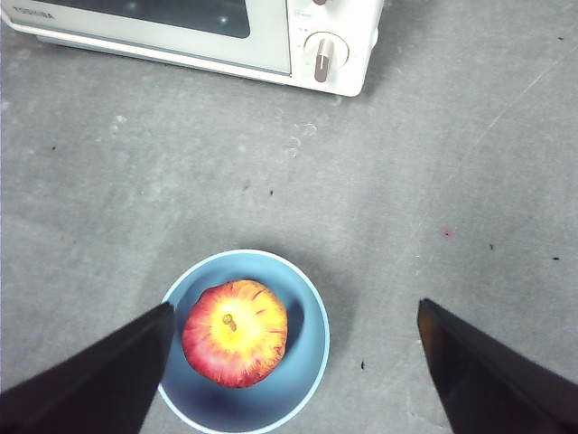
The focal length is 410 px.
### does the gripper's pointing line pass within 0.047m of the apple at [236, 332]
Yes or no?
no

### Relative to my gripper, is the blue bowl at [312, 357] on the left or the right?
right

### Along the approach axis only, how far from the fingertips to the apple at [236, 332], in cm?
~11.7cm

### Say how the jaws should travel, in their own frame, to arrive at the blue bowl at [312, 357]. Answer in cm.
1.0cm right / 12.3cm down / 12.5cm forward

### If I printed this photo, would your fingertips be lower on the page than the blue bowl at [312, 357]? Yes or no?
no

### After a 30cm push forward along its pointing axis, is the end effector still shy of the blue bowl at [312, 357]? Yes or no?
no

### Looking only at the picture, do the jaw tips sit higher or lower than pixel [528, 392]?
higher

